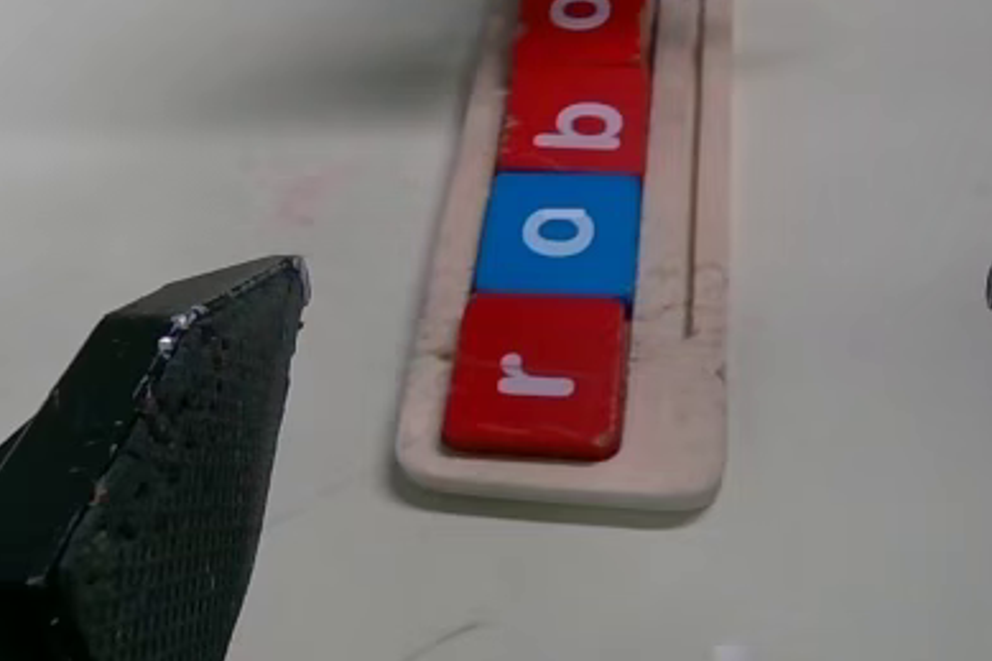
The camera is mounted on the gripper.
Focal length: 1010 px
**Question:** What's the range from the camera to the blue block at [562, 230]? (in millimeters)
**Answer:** Around 203 millimeters

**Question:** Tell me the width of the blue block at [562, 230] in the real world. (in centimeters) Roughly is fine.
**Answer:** Around 3 centimeters

